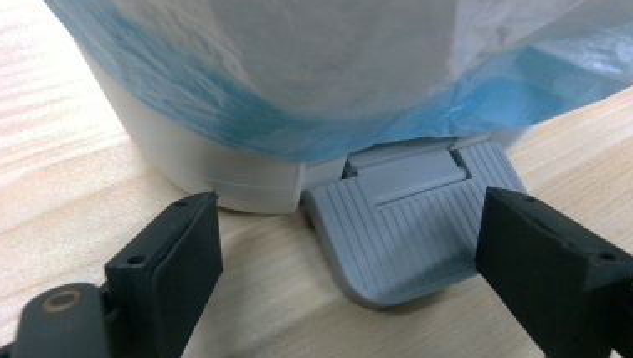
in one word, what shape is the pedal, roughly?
rectangular
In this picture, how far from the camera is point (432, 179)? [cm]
10.4
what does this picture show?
a black gripper is reaching towards a grey ribbed pedal at the base of a pale bin-like container with a bluish plastic bag hanging over it, on a light wood-look surface.
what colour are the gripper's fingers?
the gripper's fingers are black.
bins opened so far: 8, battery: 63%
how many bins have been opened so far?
8 bins
